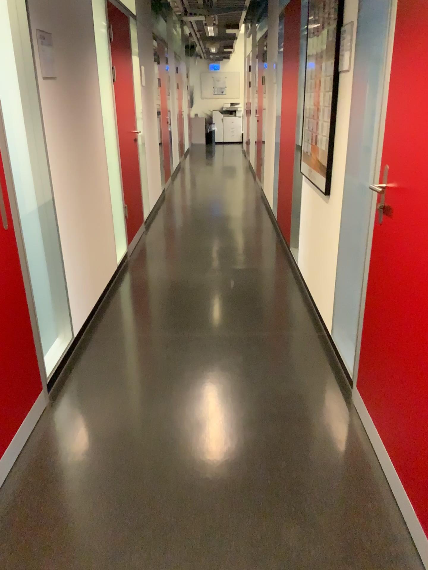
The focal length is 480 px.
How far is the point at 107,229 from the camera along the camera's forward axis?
357 centimetres

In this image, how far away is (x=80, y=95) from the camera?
2967 mm

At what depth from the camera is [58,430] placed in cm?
215

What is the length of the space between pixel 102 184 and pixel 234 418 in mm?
2031

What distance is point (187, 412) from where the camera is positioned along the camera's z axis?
2266 mm

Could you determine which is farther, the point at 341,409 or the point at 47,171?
the point at 47,171

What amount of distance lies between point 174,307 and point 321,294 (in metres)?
1.05

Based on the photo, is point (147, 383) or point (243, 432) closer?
point (243, 432)

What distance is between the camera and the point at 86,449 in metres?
2.03

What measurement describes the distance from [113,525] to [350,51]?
7.73 ft

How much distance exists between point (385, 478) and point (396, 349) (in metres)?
0.47

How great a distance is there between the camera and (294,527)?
1.65 metres

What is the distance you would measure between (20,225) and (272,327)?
1.69 metres

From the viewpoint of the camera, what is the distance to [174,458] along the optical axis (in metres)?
1.98

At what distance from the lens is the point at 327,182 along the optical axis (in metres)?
2.72

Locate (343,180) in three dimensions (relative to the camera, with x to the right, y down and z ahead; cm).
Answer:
(67, -51, 245)

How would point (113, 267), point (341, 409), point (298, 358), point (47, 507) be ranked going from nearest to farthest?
1. point (47, 507)
2. point (341, 409)
3. point (298, 358)
4. point (113, 267)

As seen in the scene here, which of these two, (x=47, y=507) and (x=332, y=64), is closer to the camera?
(x=47, y=507)

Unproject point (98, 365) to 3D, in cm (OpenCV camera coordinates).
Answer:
(-65, 49, 268)

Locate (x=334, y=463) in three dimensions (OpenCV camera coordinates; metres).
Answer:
(0.49, 0.75, 1.93)

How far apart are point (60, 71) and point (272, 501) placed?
237cm

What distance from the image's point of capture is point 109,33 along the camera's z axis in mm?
3770

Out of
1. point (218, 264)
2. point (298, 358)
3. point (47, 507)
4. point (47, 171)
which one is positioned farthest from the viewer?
point (218, 264)
